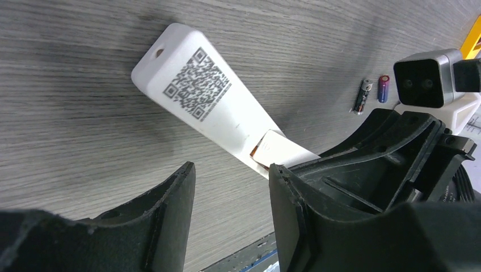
How far are the pincers' tips from the purple battery at (383, 89)?
A: 7.3 cm
B: 43.8 cm
C: 24.1 cm
D: 13.2 cm
C: 24.1 cm
How deep is the dark battery at (366, 86) relative to the fingertips, in the gripper's pointing direction?
A: 7.4 cm
B: 12.7 cm
B: 12.7 cm
Please report the left/right offset of the dark battery at (366, 86) from the gripper.
A: left: 13.9 cm
B: right: 13.9 cm
B: right: 13.9 cm
